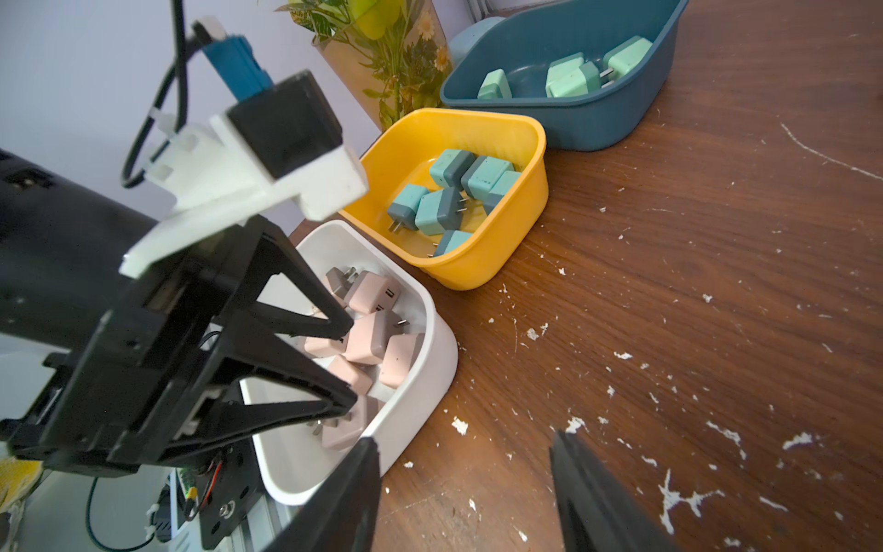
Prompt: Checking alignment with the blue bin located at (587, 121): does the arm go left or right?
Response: right

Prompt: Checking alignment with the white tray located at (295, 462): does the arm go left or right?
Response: left

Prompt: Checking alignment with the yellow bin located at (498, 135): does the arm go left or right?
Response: right

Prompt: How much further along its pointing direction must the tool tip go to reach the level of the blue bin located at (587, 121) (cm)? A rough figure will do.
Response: 25

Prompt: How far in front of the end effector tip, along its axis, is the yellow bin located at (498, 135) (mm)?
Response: 282

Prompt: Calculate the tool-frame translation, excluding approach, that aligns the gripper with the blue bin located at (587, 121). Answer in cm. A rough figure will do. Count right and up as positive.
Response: 12, 8

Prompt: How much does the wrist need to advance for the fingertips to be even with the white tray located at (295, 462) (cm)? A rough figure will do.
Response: 9

